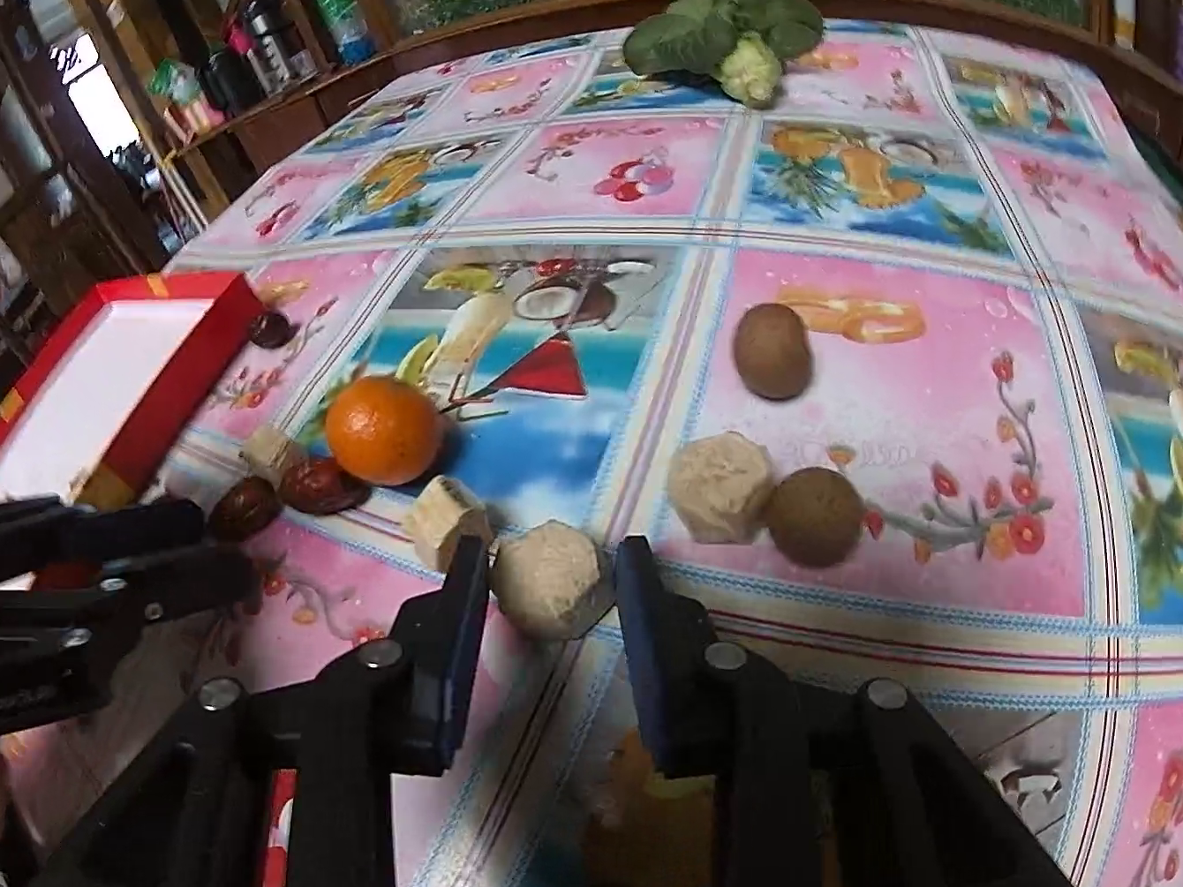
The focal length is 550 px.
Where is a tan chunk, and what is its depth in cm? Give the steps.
Position in the image: (723, 478)
Edge pixels: (721, 434), (721, 543)
Size in pixels = 543 - 434 = 109 px
Real size ~ 2.6 cm
Distance from the camera = focal length * real size / size in pixels = 550 * 2.6 / 109 = 13.1 cm
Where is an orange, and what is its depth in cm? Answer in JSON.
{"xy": [380, 427], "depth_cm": 14.7}
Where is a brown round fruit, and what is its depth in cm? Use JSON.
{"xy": [772, 359], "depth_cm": 13.5}
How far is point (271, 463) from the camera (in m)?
0.166
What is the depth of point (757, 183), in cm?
22.4
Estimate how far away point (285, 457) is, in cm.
17.0
